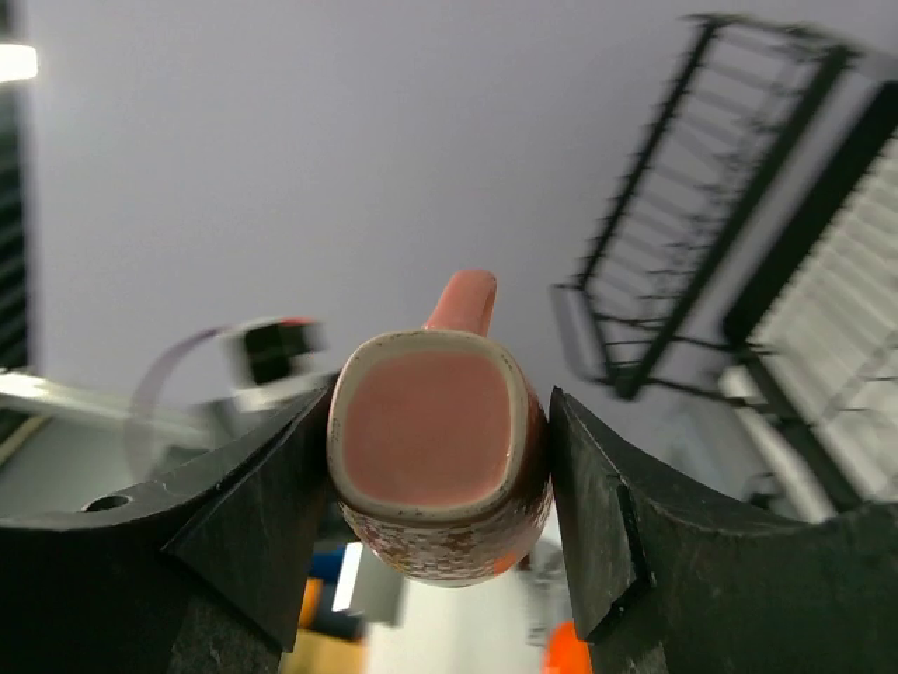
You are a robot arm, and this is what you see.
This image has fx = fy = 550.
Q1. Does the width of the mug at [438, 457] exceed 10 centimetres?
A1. no

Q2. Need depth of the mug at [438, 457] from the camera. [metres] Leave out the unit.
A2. 0.115

